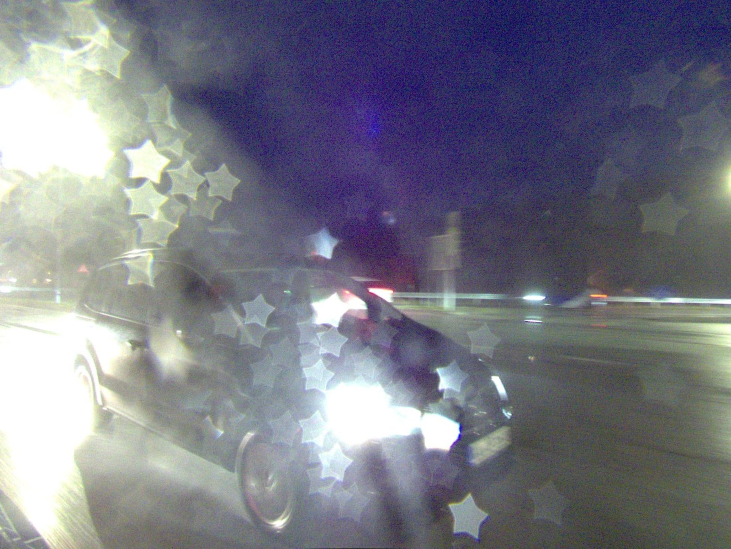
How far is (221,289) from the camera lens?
15.9 ft

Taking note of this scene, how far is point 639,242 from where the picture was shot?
17.4m

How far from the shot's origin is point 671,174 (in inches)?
657

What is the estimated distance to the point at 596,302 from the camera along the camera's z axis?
82.6ft

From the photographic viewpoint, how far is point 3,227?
123 feet

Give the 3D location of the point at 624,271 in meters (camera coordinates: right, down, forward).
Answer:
(9.90, -0.12, 17.67)

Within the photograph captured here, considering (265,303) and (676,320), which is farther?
(676,320)

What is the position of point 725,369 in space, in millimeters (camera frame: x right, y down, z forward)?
(5643, 1454, 7276)

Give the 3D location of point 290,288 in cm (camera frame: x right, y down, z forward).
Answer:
(-78, 14, 465)

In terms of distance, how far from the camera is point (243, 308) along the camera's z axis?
4958 millimetres

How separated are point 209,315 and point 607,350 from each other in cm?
767

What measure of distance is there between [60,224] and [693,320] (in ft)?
94.6

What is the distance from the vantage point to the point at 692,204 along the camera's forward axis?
1640 cm

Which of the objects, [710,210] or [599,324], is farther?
[710,210]

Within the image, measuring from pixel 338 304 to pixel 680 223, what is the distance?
1689 cm

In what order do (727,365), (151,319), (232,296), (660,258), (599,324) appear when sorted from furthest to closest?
(660,258)
(599,324)
(727,365)
(232,296)
(151,319)

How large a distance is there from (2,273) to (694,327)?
4721cm

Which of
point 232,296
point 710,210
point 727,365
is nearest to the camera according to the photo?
point 232,296

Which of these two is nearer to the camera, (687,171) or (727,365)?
(727,365)

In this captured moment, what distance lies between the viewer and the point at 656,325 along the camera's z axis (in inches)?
672

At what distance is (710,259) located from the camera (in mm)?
16180

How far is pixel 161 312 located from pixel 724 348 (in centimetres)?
1051

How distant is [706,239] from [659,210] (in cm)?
176
